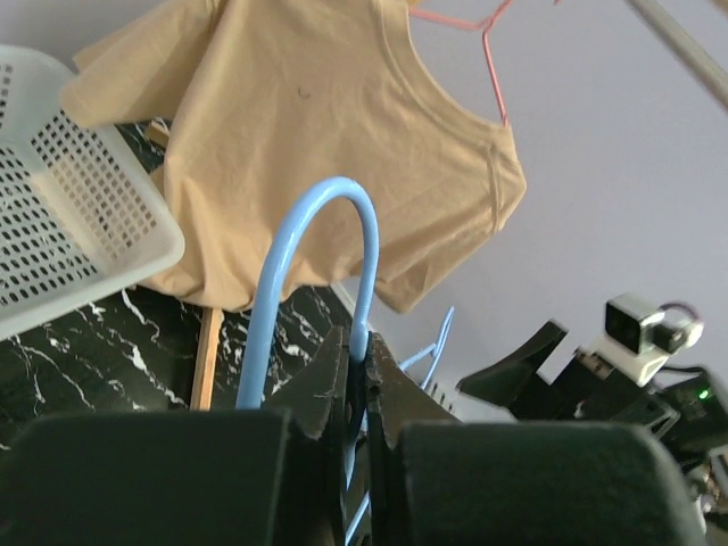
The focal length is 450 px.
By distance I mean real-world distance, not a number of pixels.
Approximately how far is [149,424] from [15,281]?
52.9cm

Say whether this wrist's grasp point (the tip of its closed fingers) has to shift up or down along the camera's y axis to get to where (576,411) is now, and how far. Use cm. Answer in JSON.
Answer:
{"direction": "down", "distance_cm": 10.4}

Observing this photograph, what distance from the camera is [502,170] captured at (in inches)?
20.66

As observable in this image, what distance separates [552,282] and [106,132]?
701 mm

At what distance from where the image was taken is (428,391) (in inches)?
3.56

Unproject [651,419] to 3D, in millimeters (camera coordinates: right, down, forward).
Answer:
(226, 113, 348)

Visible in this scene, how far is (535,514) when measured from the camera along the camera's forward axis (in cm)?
3.5

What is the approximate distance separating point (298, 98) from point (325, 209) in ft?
0.504

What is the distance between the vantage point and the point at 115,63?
399 mm

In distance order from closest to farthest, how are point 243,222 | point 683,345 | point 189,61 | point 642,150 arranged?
point 683,345, point 189,61, point 243,222, point 642,150

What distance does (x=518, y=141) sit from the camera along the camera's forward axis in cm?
70.0

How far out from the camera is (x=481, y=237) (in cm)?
60.1

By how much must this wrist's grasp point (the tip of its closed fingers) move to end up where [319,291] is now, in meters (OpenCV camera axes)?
(-0.082, 0.007, 0.655)

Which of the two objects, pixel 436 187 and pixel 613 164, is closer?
pixel 436 187

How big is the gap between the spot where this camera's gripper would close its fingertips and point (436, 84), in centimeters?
36.2

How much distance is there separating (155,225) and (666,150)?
69.3 cm

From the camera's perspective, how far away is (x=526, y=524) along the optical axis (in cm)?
3.6

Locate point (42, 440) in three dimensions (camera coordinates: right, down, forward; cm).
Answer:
(-2.4, 1.2, 3.2)

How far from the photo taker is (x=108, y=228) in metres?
0.503

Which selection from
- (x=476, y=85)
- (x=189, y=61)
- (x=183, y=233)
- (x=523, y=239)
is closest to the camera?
(x=189, y=61)

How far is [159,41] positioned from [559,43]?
1.746 feet

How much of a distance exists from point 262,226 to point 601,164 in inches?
20.31

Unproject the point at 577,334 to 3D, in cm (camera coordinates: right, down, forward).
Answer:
(38.4, 10.5, 80.1)

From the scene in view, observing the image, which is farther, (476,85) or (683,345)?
(476,85)

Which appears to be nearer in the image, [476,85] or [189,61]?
[189,61]

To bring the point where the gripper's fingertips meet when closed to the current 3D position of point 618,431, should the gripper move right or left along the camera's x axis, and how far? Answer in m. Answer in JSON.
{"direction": "right", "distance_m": 0.022}

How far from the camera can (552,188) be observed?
2.337 feet
